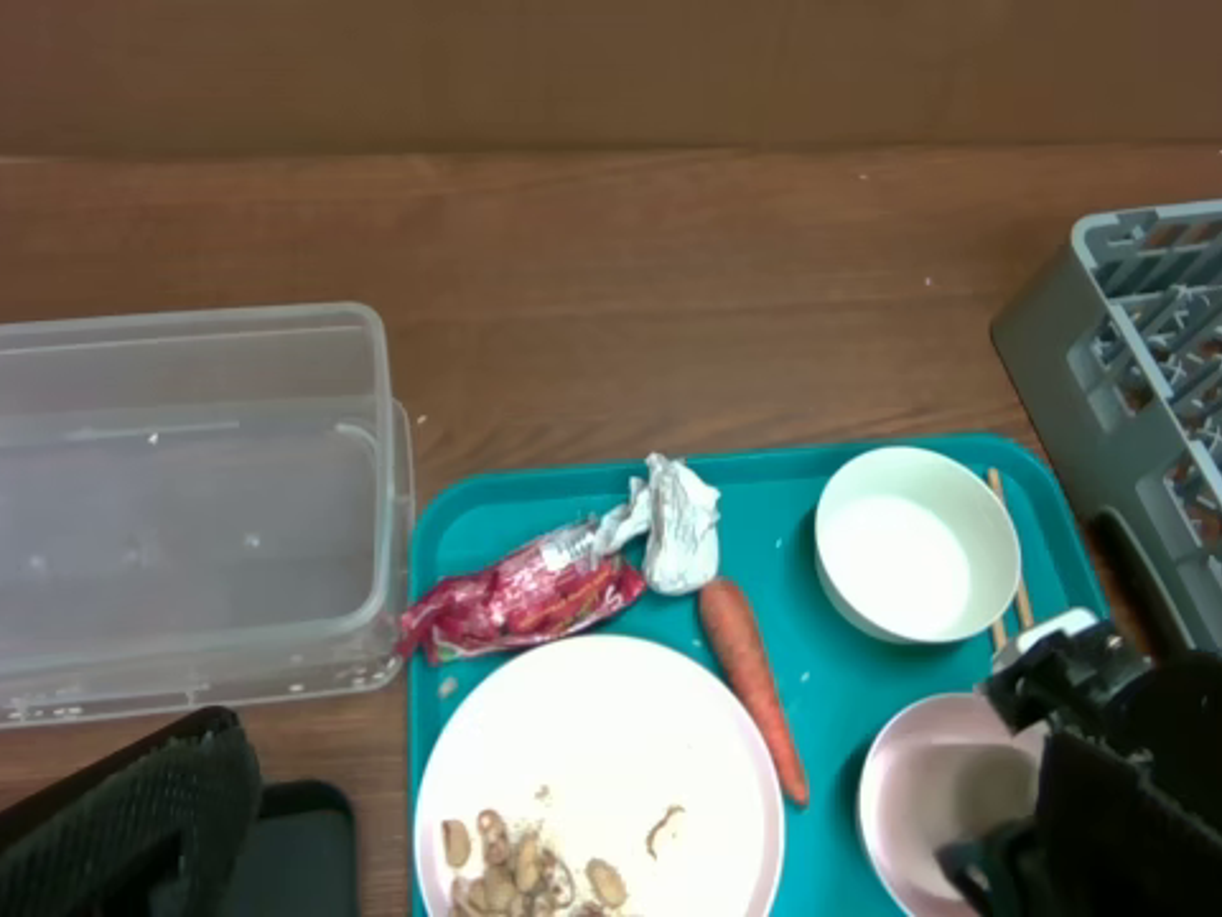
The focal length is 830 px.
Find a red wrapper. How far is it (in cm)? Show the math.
Location: (553, 589)
Edge pixels: (404, 652), (618, 558)
Apparent size = sqrt((618 - 404)^2 + (652 - 558)^2) = 234 px
Actual size ≈ 12.9 cm
Depth = focal length * actual size / apparent size = 830 * 12.9 / 234 = 45.8 cm
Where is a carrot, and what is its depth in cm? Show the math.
Location: (724, 607)
Edge pixels: (712, 581), (802, 805)
Apparent size = sqrt((802 - 712)^2 + (805 - 581)^2) = 241 px
Actual size ≈ 12.8 cm
Depth = focal length * actual size / apparent size = 830 * 12.8 / 241 = 44.1 cm
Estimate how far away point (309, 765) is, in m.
0.439
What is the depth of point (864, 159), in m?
0.685
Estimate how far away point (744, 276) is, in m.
0.617
